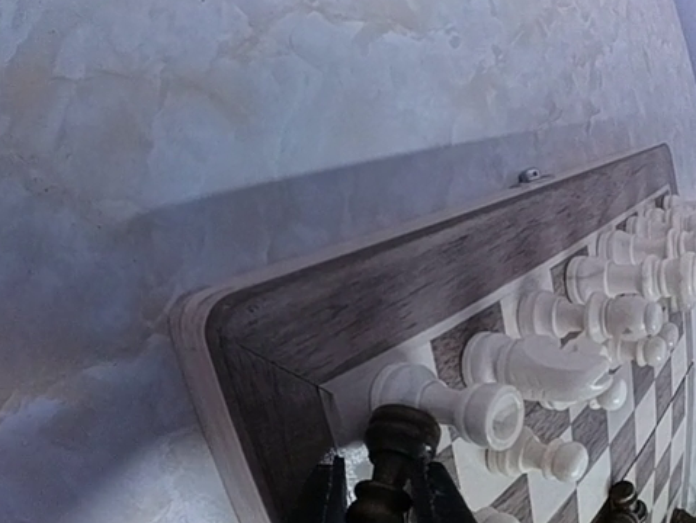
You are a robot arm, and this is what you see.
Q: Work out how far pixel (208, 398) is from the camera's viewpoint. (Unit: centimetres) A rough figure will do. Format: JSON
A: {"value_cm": 10}
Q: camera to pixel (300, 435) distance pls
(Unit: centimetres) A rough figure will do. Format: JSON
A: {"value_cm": 10}
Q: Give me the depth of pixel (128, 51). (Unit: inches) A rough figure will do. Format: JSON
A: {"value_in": 4}
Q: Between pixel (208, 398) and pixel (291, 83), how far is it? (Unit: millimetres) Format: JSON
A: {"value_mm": 81}
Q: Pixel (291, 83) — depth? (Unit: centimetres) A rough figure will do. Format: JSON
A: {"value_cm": 13}
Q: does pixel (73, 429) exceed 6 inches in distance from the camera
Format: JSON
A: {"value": false}
